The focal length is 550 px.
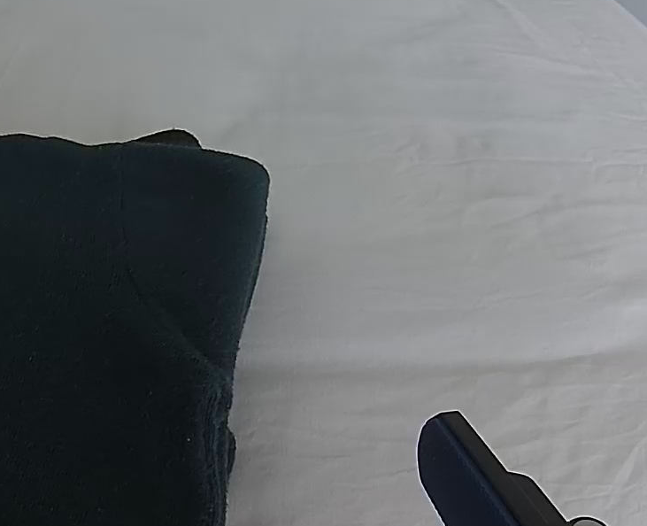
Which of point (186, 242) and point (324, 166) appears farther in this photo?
point (324, 166)

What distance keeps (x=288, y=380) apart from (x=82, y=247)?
12.5cm

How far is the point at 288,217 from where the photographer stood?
32.5 centimetres

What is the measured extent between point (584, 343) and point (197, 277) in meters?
0.221

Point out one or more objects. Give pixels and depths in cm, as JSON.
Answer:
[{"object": "dark green knitted garment", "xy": [33, 328], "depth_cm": 22.8}, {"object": "white-sheeted bed", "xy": [475, 150], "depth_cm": 39.6}]

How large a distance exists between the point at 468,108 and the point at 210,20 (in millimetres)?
269

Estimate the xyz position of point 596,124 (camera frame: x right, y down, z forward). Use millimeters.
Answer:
(264, -126, 463)

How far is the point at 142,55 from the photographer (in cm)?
44.7

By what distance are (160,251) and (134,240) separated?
17 mm

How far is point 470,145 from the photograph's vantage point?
0.399 metres

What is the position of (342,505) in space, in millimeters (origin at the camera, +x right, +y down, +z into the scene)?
(12, 102, 220)

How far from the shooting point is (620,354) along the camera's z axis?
28.8cm

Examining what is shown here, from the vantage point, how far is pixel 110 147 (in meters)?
0.323

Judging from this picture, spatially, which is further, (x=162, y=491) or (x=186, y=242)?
(x=186, y=242)

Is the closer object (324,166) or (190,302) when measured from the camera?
(190,302)

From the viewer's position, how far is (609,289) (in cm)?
32.1

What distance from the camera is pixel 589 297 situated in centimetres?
31.5

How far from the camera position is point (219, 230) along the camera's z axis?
28.7 cm
